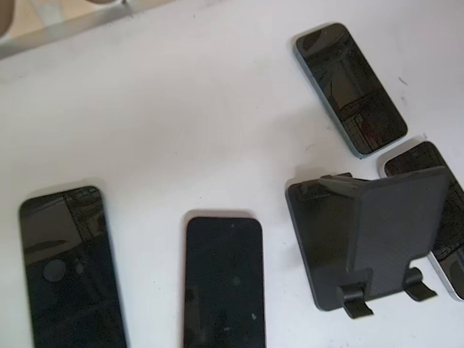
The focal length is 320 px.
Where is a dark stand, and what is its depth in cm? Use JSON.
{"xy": [365, 225], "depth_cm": 21.1}
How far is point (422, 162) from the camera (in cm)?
33.8
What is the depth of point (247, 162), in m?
0.323
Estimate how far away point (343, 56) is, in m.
0.362
